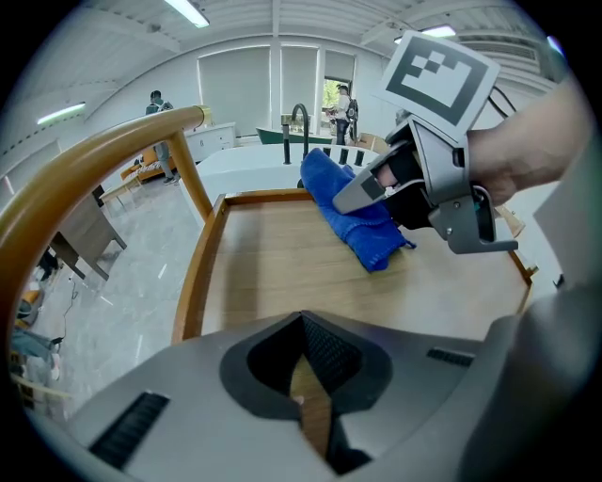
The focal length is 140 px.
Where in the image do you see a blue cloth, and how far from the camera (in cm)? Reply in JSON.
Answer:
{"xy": [362, 221], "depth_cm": 14.2}

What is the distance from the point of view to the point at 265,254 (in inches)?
5.77

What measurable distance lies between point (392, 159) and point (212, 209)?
8.24 inches

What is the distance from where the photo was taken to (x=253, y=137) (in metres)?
2.786

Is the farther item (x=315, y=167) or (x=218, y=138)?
(x=218, y=138)

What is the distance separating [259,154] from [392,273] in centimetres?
98.4

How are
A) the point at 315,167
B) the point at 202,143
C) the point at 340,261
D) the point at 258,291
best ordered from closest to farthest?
the point at 258,291, the point at 340,261, the point at 315,167, the point at 202,143

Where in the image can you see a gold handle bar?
[95, 179]

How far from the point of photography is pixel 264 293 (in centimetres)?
12.0

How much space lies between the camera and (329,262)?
0.143 m

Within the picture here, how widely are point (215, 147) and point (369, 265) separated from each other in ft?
11.386

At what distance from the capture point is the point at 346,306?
0.376ft

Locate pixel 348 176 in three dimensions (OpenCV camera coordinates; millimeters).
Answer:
(60, -82, 163)

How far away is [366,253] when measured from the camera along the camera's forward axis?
0.425 ft

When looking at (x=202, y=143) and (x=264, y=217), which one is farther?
(x=202, y=143)

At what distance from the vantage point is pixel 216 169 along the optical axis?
2.101ft

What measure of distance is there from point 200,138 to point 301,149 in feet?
9.042

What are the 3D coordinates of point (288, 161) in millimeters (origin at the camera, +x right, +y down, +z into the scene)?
(-61, -410, 662)

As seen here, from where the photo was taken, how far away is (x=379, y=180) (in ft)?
0.349
